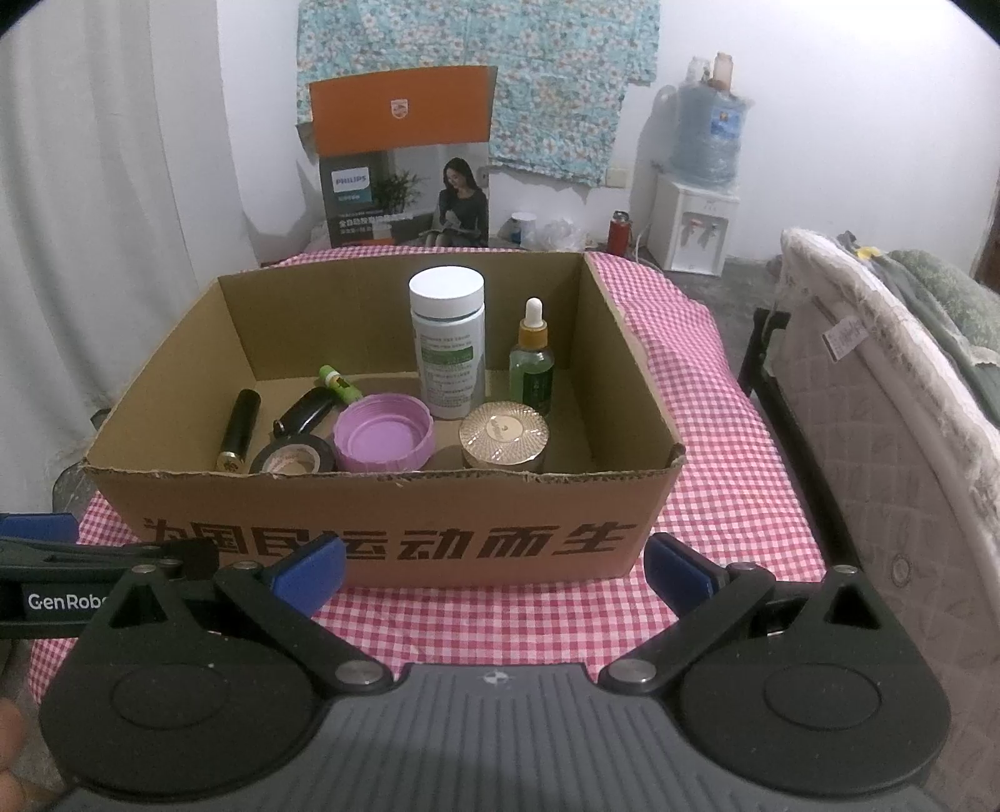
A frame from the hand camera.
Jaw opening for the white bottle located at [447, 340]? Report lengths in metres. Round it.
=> approx. 0.05m
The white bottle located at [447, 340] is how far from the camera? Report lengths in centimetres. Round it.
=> approx. 32cm
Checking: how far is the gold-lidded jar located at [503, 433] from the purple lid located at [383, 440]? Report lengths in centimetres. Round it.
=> approx. 10cm
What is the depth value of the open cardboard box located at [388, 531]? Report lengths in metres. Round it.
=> approx. 0.22m
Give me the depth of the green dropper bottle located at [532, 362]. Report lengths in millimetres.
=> approx. 335mm
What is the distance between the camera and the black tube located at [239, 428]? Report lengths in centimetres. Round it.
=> approx. 33cm
